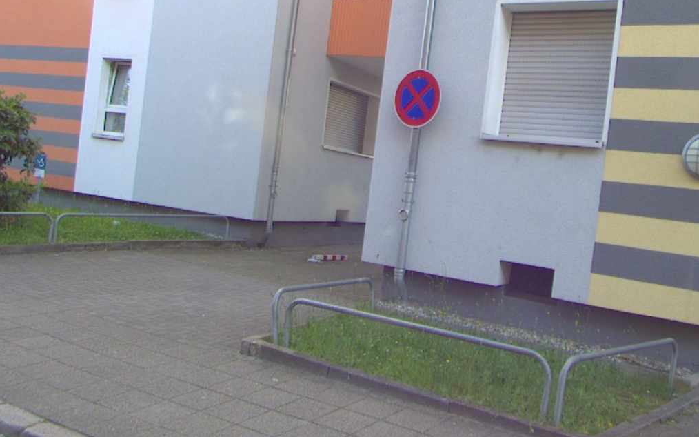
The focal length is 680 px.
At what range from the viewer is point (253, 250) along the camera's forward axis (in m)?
12.4

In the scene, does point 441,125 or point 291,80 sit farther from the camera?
point 291,80

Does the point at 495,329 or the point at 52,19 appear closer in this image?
the point at 495,329

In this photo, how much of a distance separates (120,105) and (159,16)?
2.06 metres

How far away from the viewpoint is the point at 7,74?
15588mm

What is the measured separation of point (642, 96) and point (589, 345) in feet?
7.37

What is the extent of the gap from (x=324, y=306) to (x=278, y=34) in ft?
19.6

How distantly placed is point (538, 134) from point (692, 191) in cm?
166

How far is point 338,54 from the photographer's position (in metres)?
13.2

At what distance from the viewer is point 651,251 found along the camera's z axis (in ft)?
19.1

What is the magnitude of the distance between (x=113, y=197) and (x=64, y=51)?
330 cm

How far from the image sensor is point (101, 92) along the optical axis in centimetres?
1419

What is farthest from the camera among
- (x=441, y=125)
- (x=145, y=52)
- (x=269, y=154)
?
(x=145, y=52)

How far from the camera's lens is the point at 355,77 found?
564 inches

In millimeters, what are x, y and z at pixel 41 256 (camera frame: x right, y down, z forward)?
(-4029, 472, 9479)

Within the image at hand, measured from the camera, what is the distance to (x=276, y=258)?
37.9ft

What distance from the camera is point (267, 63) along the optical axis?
472 inches

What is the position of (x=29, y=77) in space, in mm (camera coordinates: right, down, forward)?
(-6730, -2886, 15231)

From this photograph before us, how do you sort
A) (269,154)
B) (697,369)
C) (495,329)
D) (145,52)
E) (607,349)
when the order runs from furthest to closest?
(145,52) > (269,154) > (495,329) > (607,349) > (697,369)

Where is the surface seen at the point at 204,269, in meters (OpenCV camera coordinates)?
(-1.94, 0.67, 9.55)

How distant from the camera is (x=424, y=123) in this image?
23.0 feet

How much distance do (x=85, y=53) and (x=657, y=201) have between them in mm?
12129

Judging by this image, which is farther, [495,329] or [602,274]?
[495,329]
